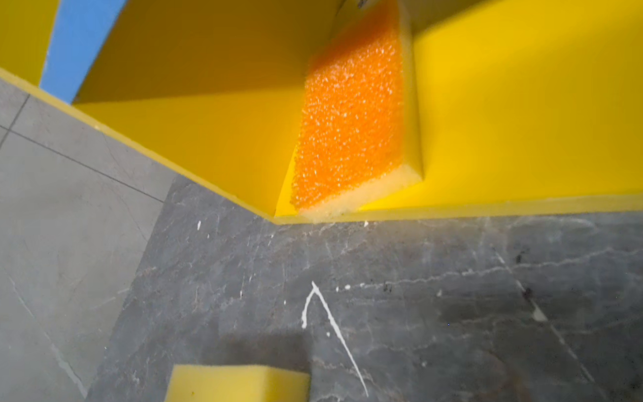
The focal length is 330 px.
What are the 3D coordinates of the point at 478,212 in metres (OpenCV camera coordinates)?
(0.066, 0.005, 0.137)

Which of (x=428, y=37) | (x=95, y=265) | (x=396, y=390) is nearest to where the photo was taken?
(x=396, y=390)

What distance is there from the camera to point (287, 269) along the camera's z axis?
21.8 centimetres

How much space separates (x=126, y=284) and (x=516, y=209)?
1.810 feet

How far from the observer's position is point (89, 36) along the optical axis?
10.7 cm

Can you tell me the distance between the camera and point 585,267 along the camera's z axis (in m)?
0.106

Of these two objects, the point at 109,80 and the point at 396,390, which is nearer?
the point at 396,390

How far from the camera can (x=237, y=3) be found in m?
0.225

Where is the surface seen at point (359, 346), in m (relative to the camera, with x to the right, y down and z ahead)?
(0.018, 0.066, 0.154)

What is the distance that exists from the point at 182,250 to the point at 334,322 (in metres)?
0.243

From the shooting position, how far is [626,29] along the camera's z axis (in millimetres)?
118

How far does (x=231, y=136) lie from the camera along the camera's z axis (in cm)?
21.5

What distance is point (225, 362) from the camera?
22.3 centimetres

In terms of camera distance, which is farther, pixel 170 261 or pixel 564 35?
pixel 170 261

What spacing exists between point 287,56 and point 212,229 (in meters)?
0.166

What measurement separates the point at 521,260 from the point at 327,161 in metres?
0.101

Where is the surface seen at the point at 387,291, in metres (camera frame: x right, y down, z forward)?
(0.032, 0.041, 0.156)

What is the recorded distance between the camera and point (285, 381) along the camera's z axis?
0.507 feet

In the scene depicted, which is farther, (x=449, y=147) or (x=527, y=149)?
(x=449, y=147)

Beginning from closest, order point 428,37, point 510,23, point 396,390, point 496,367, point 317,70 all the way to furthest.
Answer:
point 496,367, point 396,390, point 510,23, point 428,37, point 317,70

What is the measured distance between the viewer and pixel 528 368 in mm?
104

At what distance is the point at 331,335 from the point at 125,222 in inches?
18.40

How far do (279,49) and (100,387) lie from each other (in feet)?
1.284
